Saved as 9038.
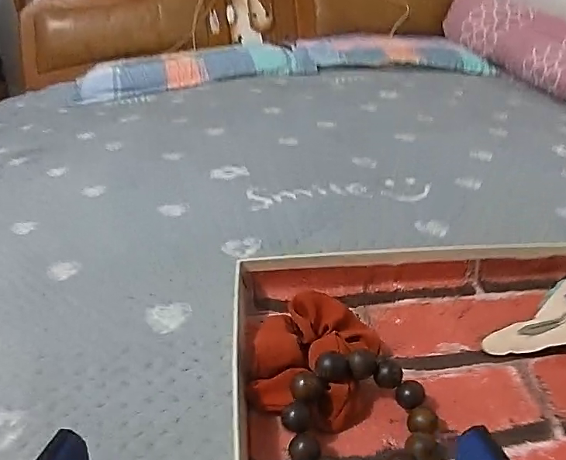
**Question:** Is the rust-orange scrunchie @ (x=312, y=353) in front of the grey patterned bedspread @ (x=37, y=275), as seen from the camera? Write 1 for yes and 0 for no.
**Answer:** 1

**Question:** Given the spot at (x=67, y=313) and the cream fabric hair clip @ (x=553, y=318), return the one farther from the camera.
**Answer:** the spot at (x=67, y=313)

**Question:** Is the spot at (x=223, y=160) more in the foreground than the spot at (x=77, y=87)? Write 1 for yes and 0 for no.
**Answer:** 1

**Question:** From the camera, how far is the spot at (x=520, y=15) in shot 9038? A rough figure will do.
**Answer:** 1360 millimetres

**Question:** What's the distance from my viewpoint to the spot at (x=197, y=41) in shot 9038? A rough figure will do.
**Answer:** 1575 millimetres

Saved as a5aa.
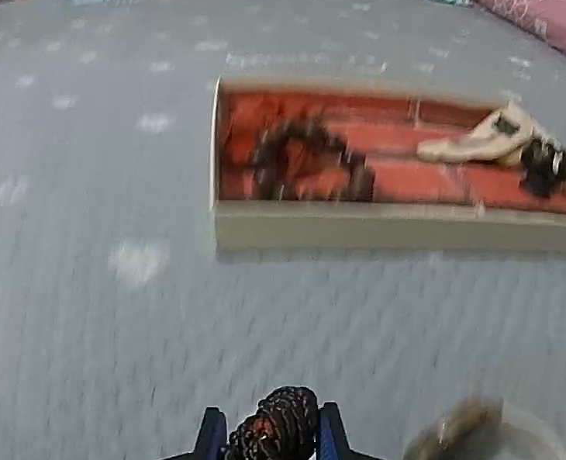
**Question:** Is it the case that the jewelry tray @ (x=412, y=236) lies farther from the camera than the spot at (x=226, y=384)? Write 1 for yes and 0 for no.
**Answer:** 1

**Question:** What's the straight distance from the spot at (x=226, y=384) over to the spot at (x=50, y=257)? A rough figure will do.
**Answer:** 152 millimetres

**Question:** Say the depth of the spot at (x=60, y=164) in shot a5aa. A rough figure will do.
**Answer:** 388 millimetres

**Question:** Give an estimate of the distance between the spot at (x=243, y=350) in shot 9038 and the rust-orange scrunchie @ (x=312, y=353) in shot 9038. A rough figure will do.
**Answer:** 50 millimetres

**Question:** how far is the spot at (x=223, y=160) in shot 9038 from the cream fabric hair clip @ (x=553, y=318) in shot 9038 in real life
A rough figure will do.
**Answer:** 518 millimetres

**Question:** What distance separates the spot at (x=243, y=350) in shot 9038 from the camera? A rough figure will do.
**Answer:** 309 millimetres

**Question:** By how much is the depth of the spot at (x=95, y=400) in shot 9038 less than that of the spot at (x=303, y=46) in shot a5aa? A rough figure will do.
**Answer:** 427 millimetres

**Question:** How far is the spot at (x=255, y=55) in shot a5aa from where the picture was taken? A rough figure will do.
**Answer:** 671 millimetres

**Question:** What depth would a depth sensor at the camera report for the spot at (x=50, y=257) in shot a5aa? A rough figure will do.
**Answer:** 286 millimetres

